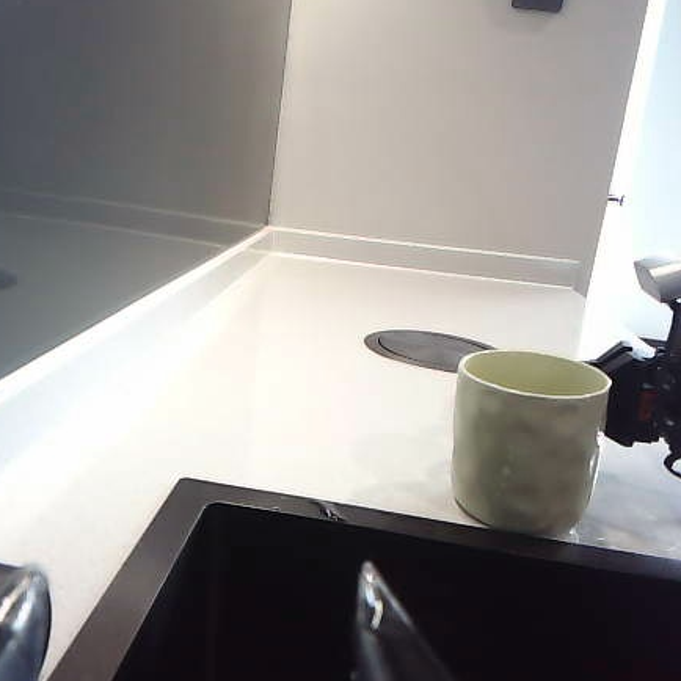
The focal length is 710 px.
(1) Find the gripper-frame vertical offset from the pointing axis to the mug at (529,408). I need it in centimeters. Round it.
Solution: 17 centimeters down
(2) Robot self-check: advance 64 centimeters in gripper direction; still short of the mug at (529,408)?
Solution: nope
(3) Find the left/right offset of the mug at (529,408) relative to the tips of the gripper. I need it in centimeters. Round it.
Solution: 16 centimeters to the right
